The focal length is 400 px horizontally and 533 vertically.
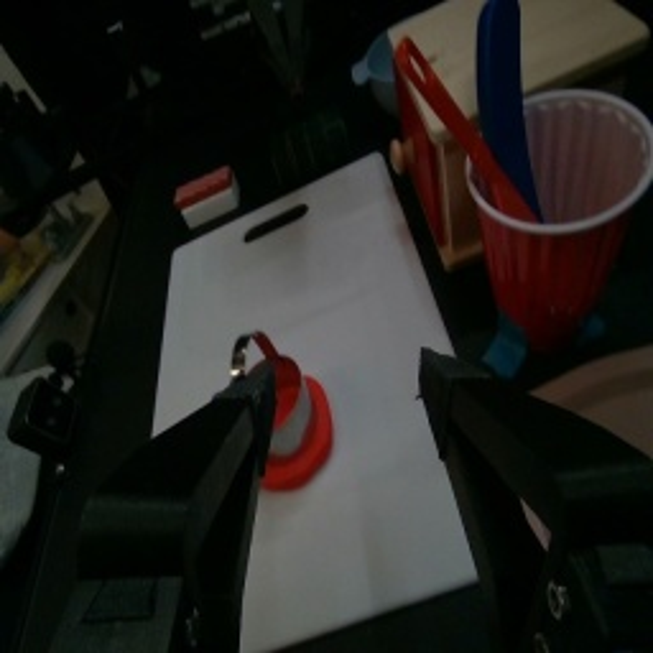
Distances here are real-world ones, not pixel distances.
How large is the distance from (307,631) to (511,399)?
0.187m

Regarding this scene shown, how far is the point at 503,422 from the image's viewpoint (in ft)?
0.295

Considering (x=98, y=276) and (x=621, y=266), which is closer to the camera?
(x=621, y=266)

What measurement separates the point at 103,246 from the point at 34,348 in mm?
283

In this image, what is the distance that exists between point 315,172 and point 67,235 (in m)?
1.014

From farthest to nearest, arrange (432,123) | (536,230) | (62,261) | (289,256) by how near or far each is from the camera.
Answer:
1. (62,261)
2. (289,256)
3. (432,123)
4. (536,230)

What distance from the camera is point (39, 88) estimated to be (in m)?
0.721

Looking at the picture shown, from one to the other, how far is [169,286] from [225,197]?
10.6 centimetres

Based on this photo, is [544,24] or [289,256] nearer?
[544,24]

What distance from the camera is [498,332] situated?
288mm

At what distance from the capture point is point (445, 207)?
305 mm

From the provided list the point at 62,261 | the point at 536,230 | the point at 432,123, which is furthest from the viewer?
the point at 62,261

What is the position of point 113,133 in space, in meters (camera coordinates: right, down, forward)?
(-0.403, -0.279, 0.759)

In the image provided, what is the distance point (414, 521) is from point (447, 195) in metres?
0.175

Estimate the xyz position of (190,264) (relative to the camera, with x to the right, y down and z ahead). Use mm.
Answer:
(-156, -56, 465)

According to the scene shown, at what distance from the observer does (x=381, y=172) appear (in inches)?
16.87

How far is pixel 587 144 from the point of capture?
0.793 ft

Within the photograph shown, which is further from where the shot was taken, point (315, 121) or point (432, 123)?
point (315, 121)

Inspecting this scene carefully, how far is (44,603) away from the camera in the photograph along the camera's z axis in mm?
301

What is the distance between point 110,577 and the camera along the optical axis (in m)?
0.071

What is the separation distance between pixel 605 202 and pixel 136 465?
0.275 m

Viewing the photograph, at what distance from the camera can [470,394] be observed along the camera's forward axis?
105 mm

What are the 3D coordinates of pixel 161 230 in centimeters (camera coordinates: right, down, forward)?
(-21.4, -9.6, 52.6)
